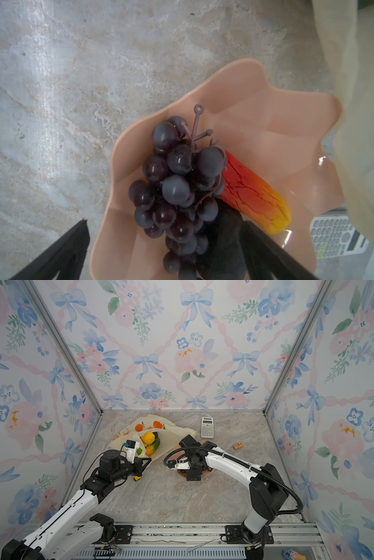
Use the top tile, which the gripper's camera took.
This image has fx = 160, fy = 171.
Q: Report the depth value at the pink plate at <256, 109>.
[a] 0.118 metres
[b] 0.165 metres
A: b
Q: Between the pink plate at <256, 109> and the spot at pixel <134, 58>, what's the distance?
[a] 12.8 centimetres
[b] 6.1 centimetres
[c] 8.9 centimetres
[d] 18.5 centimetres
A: a
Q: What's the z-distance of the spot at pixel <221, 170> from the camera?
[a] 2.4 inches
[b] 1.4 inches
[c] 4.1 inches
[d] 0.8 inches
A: c
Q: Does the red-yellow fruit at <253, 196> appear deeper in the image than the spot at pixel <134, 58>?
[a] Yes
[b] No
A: a
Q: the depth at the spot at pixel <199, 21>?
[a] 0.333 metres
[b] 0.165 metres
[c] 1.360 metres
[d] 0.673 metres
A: b
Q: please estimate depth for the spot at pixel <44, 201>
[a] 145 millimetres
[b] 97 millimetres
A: a
